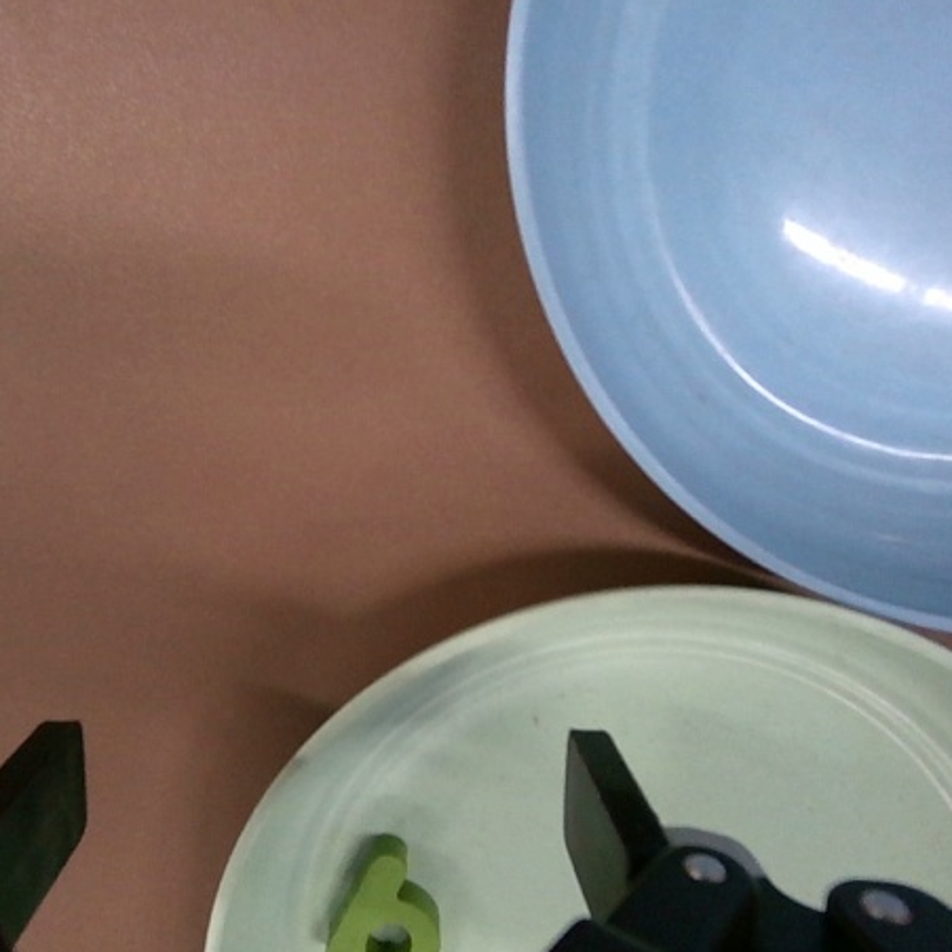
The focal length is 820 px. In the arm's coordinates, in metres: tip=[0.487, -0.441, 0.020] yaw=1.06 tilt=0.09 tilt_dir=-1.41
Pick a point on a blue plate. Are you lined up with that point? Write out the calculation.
Blue plate: pixel (777, 148)
Going straight down, the gripper lands at: (328, 759)
Error right in the image ~ 0.091 m
Error up in the image ~ 0.121 m
Image right, in the arm's axes = (cos(yaw), sin(yaw)) = (cos(1.06), sin(1.06)) = (0.489, 0.872)
Image up, in the arm's axes = (-sin(yaw), cos(yaw)) = (-0.872, 0.489)
Move = error right * image right + error up * image up = 0.091 * (0.489, 0.872) + 0.121 * (-0.872, 0.489) = (-0.061, 0.139) m
New position = tip + move = (0.487, -0.441) + (-0.061, 0.139) = (0.426, -0.302) m
Length of the move = sqrt((-0.061)**2 + 0.139**2) = 0.152 m
Lined up (within 0.02 m)? 0.152 >= 0.02, so no
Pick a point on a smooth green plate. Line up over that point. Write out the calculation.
Smooth green plate: pixel (790, 725)
Going straight down, the gripper lands at: (328, 759)
Error right in the image ~ 0.099 m
Error up in the image ~ 0.001 m
Image right, in the arm's axes = (cos(yaw), sin(yaw)) = (cos(1.06), sin(1.06)) = (0.489, 0.872)
Image up, in the arm's axes = (-sin(yaw), cos(yaw)) = (-0.872, 0.489)
Move = error right * image right + error up * image up = 0.099 * (0.489, 0.872) + 0.001 * (-0.872, 0.489) = (0.048, 0.087) m
New position = tip + move = (0.487, -0.441) + (0.048, 0.087) = (0.535, -0.354) m
Length of the move = sqrt(0.048**2 + 0.087**2) = 0.099 m
Lined up to begin with (within 0.02 m)? 0.099 >= 0.02, so no
